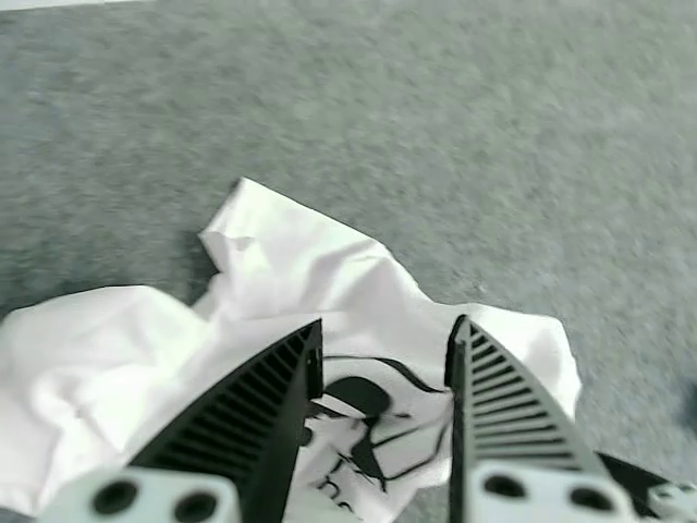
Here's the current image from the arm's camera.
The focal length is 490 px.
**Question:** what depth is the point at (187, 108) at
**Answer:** roughly 34.5 centimeters

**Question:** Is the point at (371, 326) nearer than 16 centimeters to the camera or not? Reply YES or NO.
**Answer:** NO

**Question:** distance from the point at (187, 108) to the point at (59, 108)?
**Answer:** roughly 8.2 centimeters

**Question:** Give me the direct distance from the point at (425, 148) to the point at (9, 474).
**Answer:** roughly 33.0 centimeters

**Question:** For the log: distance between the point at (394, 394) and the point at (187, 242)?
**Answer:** roughly 16.6 centimeters

